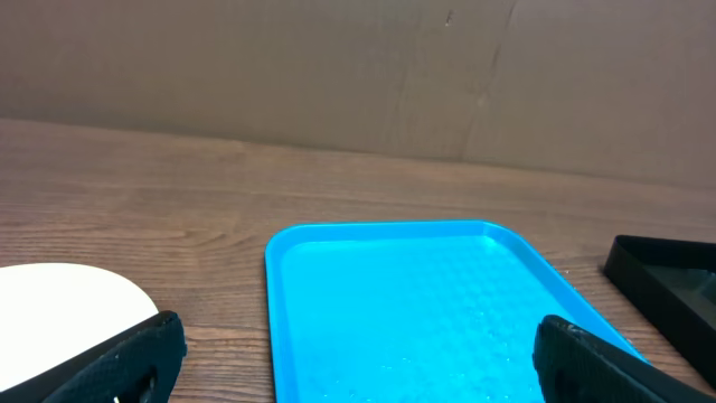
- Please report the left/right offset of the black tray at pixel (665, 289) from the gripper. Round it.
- Roughly 30 centimeters right for the black tray at pixel (665, 289).
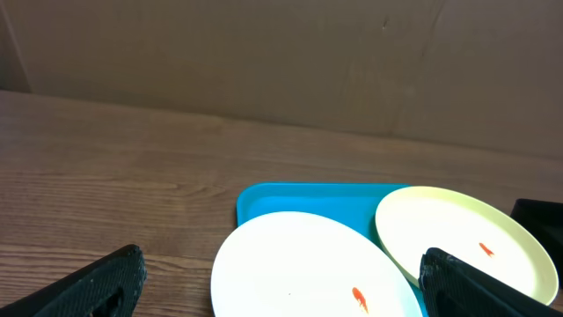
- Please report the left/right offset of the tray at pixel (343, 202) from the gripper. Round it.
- Roughly 9 centimeters right for the tray at pixel (343, 202).
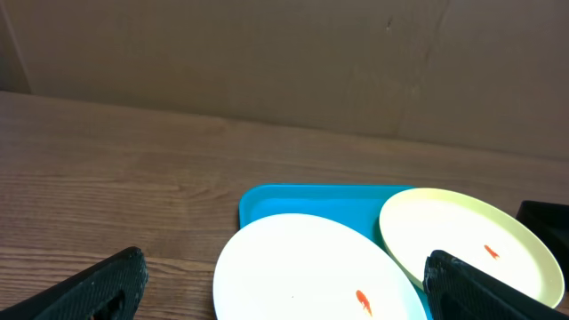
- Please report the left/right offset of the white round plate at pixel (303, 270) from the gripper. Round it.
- Roughly 2 centimeters right for the white round plate at pixel (303, 270).
